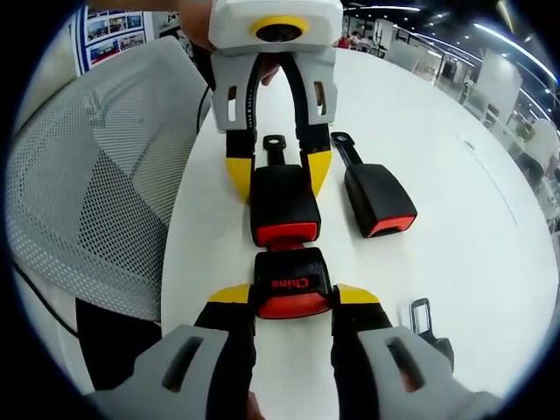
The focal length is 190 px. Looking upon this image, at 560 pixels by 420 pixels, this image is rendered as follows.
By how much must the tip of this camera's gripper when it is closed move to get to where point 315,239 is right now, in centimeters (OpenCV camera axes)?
(2.0, -3.8, 2.2)

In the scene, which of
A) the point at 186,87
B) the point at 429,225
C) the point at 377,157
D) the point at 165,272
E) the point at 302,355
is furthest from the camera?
the point at 186,87

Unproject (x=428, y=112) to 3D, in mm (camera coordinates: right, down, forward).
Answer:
(417, -285, 362)

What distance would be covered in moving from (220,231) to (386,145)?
10.54 inches

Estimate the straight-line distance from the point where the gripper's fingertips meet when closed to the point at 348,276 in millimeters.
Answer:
50

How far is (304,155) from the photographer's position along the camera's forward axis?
0.15 m

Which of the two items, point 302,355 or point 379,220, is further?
point 379,220

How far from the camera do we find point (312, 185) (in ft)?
0.54

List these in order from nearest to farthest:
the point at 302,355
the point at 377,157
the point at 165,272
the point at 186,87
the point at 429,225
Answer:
the point at 302,355 < the point at 165,272 < the point at 429,225 < the point at 377,157 < the point at 186,87

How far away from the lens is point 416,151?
25.2 centimetres

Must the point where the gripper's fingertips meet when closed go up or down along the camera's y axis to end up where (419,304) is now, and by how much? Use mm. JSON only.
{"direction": "down", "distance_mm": 22}

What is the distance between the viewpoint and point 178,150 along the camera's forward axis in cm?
25.2

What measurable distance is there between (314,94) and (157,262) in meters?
0.20

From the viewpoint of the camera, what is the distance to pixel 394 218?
0.14 meters

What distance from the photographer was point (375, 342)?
50mm

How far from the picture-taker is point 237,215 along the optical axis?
17.2 cm

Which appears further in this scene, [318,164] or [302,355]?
[318,164]

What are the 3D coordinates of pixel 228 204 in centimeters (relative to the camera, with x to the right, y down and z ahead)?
(-5.6, -0.6, 18.0)

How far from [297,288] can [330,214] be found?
8.6cm

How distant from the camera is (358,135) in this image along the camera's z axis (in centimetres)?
26.2

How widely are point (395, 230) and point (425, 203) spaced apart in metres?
0.09

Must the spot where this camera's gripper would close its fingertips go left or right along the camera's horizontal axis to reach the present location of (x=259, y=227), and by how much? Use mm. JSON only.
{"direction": "left", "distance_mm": 22}

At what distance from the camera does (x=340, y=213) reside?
0.17 meters

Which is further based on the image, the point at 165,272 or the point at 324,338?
the point at 165,272

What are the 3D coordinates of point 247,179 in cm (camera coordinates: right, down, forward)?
(-3.1, -2.5, 15.0)

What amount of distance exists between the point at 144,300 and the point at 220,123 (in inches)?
6.34

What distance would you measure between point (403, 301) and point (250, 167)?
173 mm
